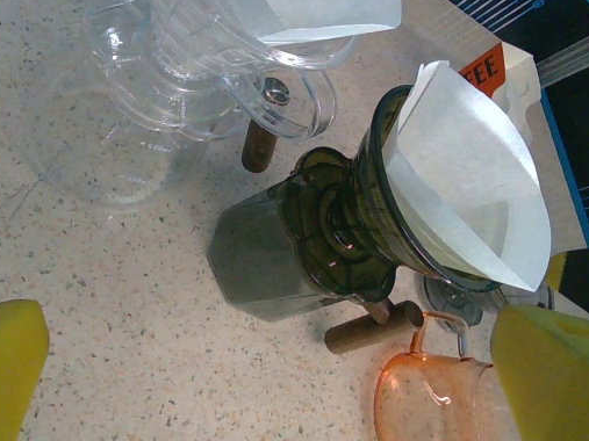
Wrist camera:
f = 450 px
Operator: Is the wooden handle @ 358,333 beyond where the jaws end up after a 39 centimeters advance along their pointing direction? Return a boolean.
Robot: False
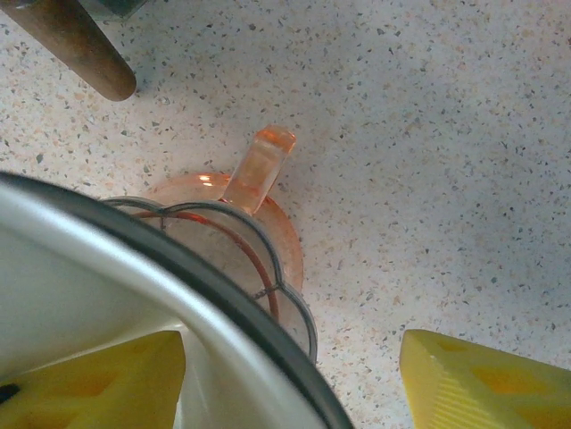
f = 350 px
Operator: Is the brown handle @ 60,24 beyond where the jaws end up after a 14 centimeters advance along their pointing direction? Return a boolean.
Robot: False
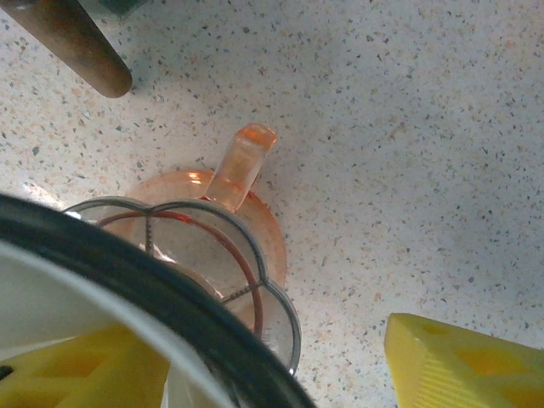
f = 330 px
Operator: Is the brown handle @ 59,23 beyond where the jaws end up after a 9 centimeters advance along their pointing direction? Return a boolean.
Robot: False
